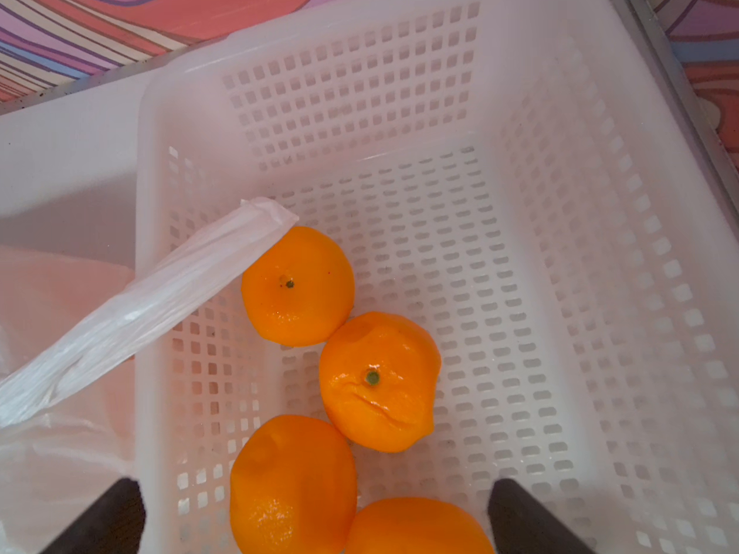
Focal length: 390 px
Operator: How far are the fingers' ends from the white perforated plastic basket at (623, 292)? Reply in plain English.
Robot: From the end effector fingertips to the white perforated plastic basket at (623, 292) it is 200 mm.
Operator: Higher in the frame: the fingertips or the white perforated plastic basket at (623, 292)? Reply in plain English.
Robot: In the frame, the white perforated plastic basket at (623, 292) appears higher than the fingertips.
